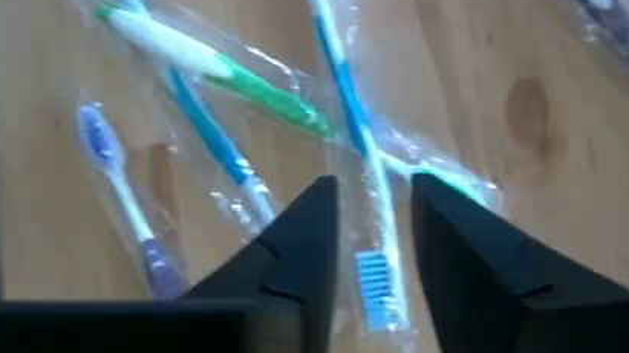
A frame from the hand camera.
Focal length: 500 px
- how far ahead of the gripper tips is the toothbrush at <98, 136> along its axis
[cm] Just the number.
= 11
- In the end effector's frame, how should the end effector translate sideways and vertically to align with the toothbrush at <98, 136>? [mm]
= left 118, down 36
